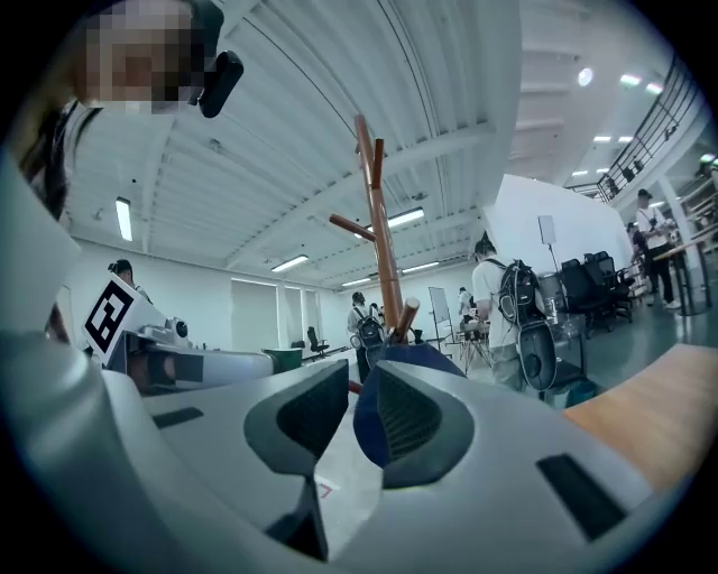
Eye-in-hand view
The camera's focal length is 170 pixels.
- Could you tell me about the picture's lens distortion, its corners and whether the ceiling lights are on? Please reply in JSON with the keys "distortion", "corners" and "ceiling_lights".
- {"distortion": "strong fisheye", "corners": "black", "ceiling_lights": "on"}
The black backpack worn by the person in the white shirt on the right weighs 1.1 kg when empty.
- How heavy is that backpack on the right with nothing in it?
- The backpack weighs 1.1 kg when empty.
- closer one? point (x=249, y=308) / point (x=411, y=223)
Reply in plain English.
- Checking point (x=249, y=308) against point (x=411, y=223), the one with less depth is point (x=411, y=223).
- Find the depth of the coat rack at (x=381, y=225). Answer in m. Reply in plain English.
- From where the picture was taken, the coat rack at (x=381, y=225) is about 0.30 m away.
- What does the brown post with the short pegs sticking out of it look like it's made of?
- It looks like it's made of wood.
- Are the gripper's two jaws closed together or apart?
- Slightly apart
